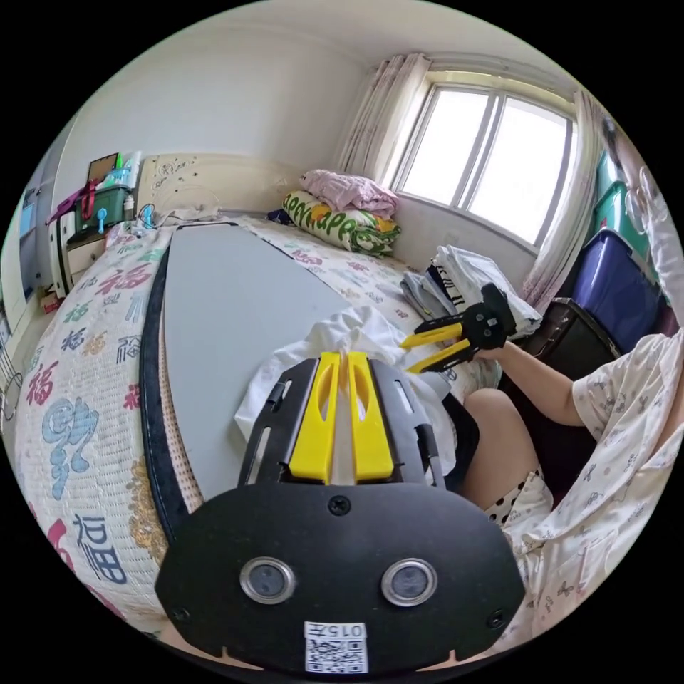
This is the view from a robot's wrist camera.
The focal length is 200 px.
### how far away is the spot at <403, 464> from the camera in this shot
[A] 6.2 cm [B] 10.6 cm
A

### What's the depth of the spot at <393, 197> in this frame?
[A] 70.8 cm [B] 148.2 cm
B

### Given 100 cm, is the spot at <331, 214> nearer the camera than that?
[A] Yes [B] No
B

